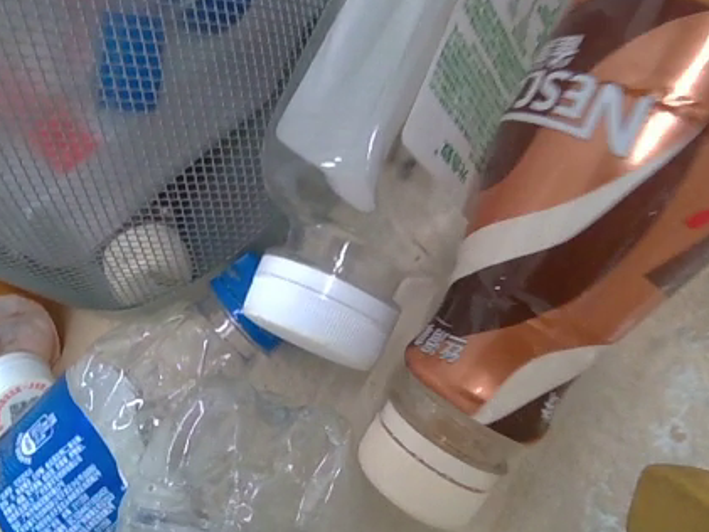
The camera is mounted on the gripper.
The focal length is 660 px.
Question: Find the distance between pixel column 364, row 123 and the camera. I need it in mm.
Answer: Somewhere near 167 mm.

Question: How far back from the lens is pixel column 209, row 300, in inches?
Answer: Approximately 8.3 in.

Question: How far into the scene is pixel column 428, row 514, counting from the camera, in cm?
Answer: Its depth is about 14.7 cm.

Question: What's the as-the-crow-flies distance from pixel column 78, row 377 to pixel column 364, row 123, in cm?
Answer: They're about 12.1 cm apart.

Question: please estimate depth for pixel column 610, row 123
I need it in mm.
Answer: 122 mm from the camera.

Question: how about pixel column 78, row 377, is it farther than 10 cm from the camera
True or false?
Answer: True.

